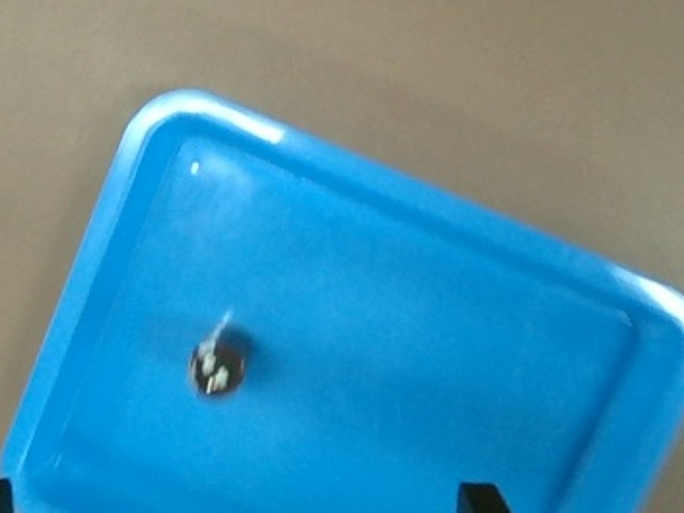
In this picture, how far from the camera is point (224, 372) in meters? 0.384
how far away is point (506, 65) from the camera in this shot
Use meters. 0.420
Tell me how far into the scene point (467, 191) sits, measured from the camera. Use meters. 0.428
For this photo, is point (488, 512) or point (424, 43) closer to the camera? point (488, 512)
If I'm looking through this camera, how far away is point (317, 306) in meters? 0.433
